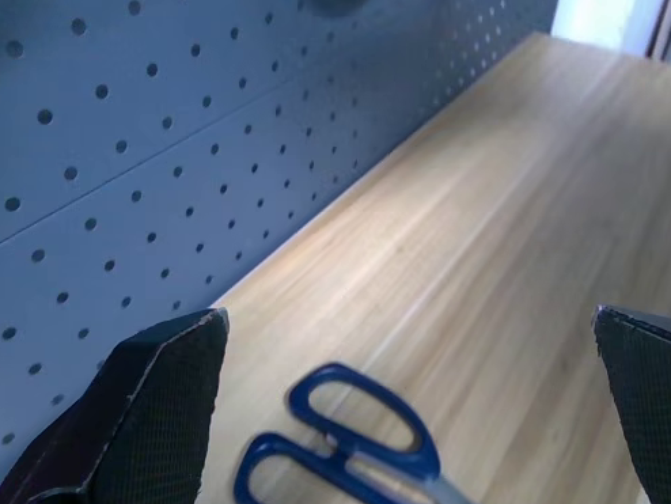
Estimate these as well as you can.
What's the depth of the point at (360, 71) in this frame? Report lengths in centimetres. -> 35.3 centimetres.
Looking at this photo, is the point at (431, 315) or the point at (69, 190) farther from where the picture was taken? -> The point at (431, 315).
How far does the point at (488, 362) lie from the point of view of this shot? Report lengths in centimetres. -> 27.9 centimetres.
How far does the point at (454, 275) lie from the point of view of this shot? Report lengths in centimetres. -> 32.6 centimetres.
